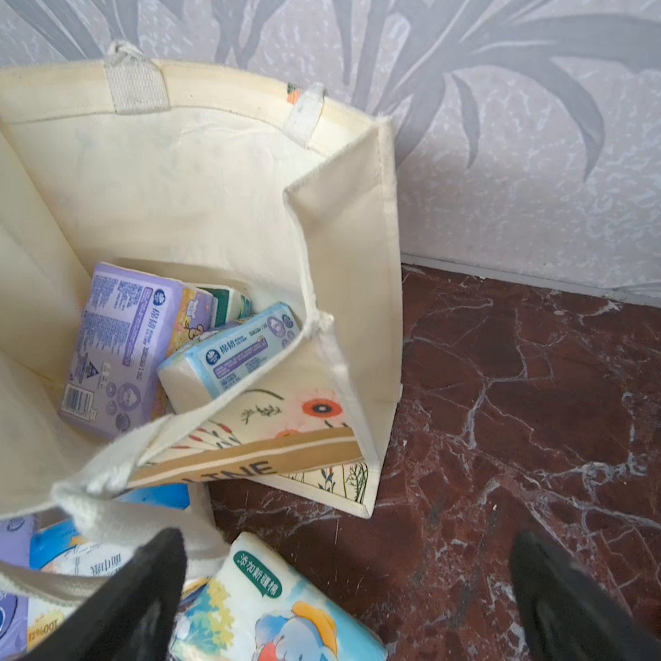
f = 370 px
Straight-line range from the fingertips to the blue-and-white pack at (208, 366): 0.225 m.
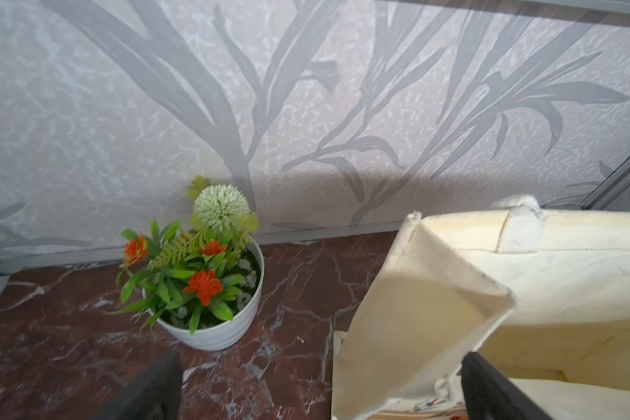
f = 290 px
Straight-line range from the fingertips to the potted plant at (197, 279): 0.217 m.
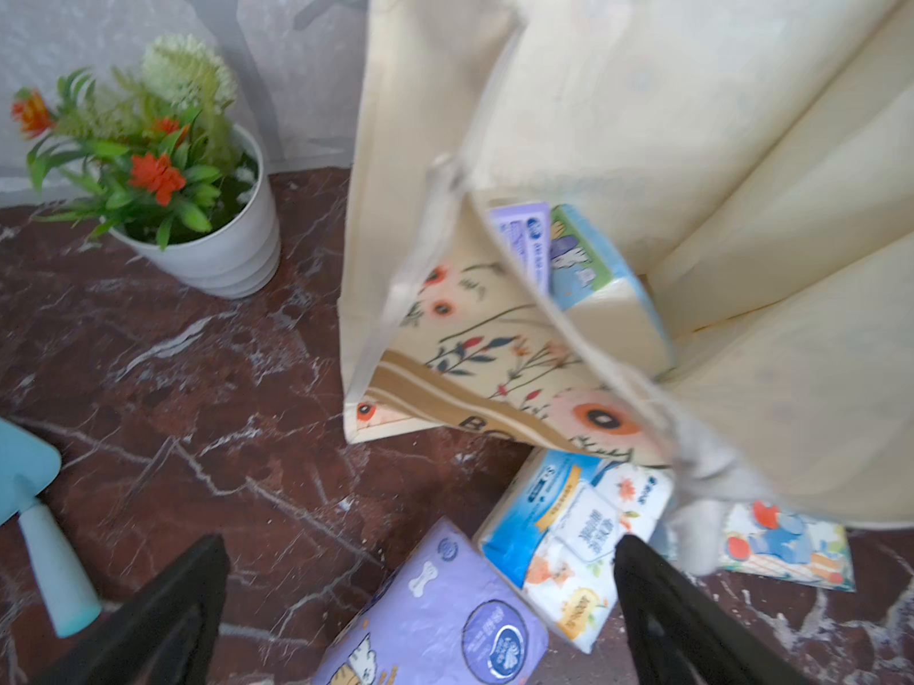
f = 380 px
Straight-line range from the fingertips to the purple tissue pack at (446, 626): 0.210 m.
